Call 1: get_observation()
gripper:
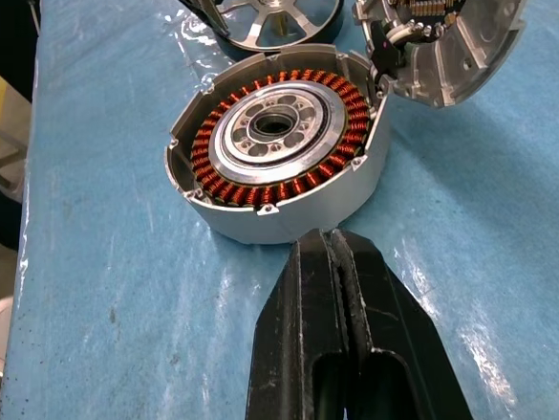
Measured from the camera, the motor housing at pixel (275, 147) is 15.1 centimeters away.
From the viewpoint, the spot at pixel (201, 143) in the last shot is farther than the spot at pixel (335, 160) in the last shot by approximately 2.8 centimeters.
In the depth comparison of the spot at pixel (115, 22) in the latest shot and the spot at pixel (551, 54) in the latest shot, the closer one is the spot at pixel (551, 54) in the latest shot.
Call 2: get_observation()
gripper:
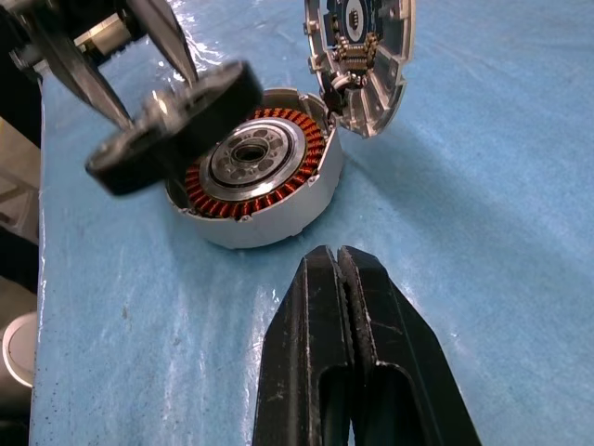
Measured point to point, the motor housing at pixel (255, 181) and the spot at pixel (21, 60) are 12.2 centimeters apart.
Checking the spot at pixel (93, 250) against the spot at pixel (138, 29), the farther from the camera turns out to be the spot at pixel (93, 250).
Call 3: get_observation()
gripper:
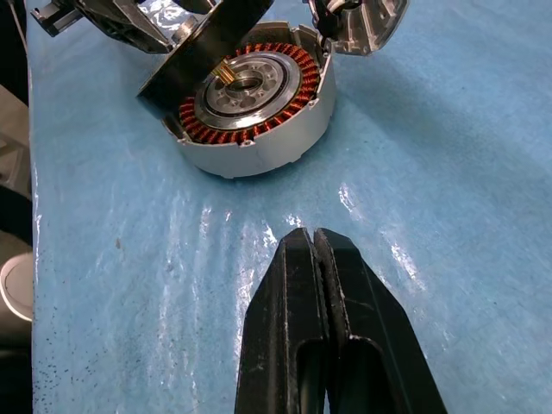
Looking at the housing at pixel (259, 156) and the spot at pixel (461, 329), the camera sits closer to the spot at pixel (461, 329).
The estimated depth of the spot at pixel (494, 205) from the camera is 14.0 centimeters.
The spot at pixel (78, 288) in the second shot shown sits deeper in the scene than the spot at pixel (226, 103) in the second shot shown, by 8.3 centimeters.
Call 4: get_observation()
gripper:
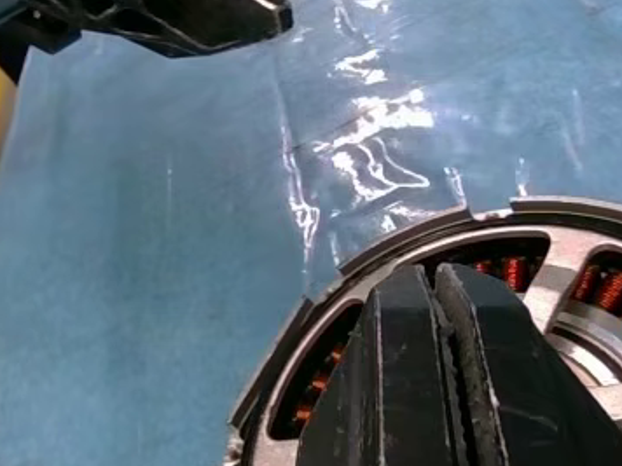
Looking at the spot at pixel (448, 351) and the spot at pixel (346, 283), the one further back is the spot at pixel (346, 283).
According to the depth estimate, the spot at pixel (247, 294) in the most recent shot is 17.9 centimeters from the camera.
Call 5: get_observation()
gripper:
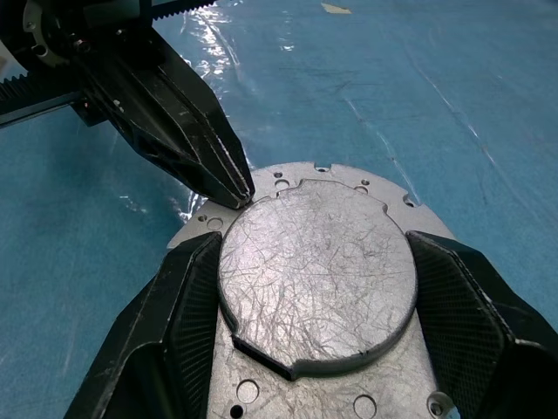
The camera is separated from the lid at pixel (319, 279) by 8.8 centimeters.
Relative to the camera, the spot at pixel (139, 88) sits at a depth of 10.5 centimeters.
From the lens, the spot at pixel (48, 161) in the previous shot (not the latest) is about 26.4 centimeters away.
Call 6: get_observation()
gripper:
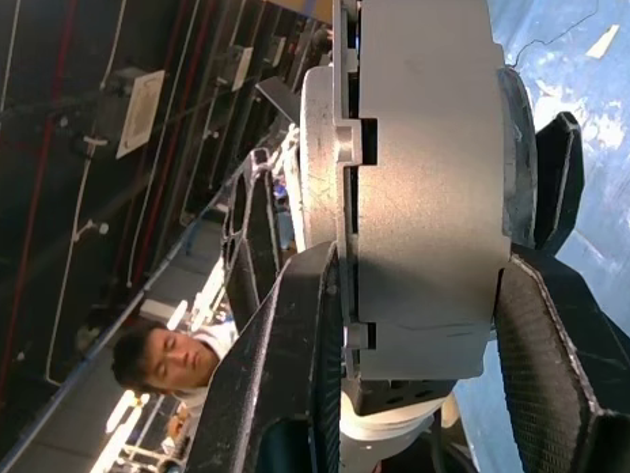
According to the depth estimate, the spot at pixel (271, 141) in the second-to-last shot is 18.5 centimeters from the camera.
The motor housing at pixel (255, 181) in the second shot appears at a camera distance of 17.9 centimeters.
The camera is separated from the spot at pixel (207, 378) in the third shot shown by 13.5 centimeters.
